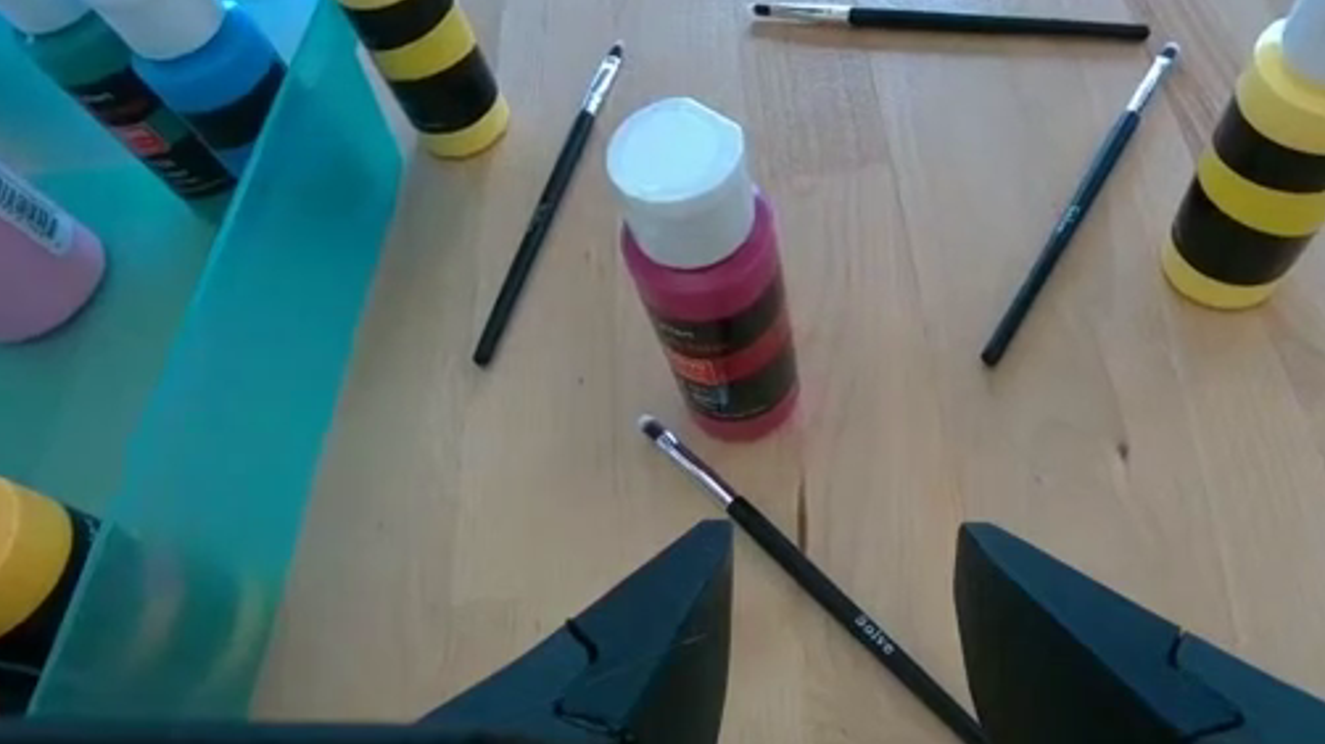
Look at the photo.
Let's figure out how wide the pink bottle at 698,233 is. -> About 1.2 inches
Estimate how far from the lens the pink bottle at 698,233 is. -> About 6.6 inches
